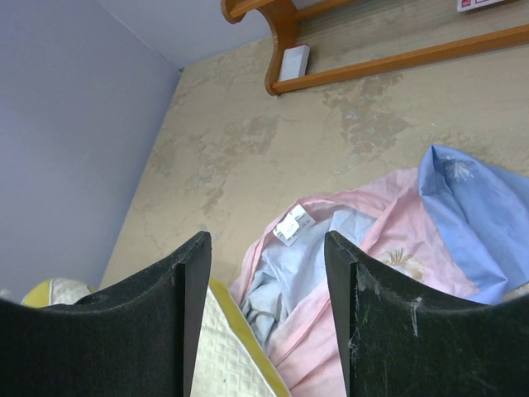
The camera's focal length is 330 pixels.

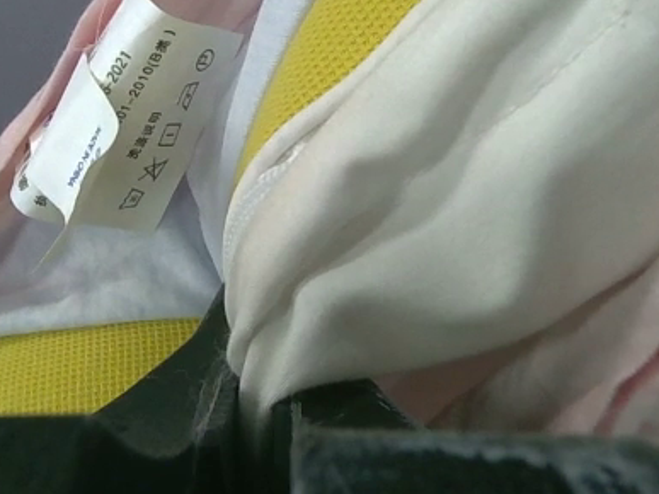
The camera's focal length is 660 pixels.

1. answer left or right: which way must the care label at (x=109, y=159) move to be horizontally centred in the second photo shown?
right
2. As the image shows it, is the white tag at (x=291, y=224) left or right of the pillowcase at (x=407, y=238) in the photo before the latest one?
left
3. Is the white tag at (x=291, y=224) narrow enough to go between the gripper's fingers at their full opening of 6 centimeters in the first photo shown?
yes
